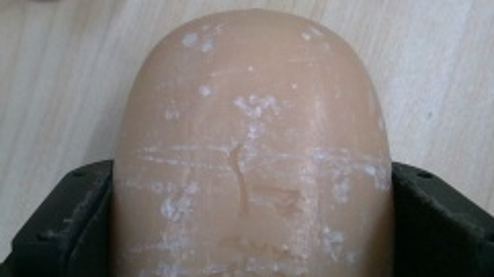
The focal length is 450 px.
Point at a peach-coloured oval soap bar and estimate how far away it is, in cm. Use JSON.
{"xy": [253, 212], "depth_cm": 7.3}
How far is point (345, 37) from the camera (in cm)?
13.4
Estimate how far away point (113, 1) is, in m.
0.134
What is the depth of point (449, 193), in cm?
8.1
